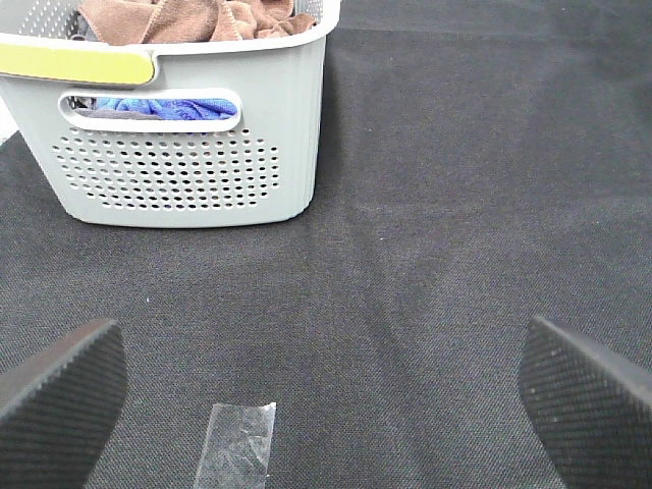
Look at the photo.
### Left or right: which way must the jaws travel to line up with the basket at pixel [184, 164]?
Left

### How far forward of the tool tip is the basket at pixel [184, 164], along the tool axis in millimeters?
269 millimetres

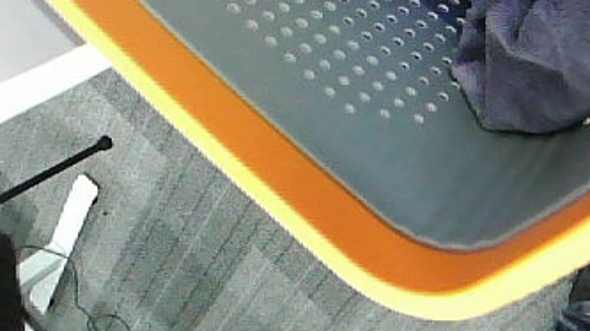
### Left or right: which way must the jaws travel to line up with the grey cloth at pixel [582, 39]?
Right

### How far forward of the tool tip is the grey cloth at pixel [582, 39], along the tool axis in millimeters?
181 millimetres

